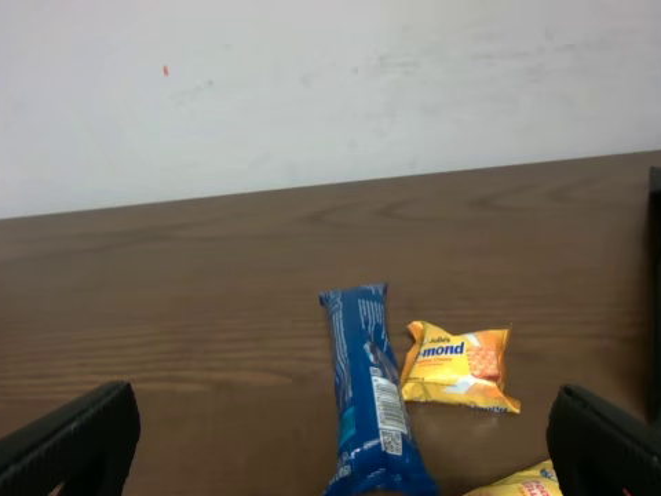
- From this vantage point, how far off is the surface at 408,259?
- ~43.2 cm
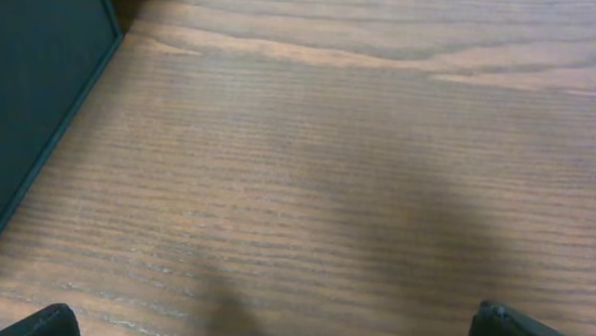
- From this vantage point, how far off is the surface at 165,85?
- ~22.9 cm
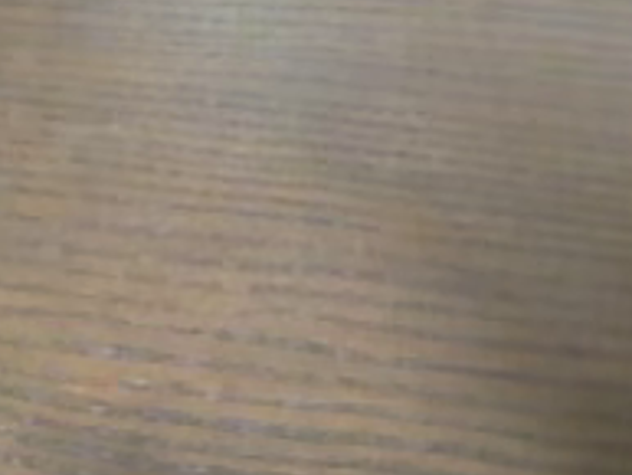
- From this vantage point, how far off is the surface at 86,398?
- ~18.0 cm
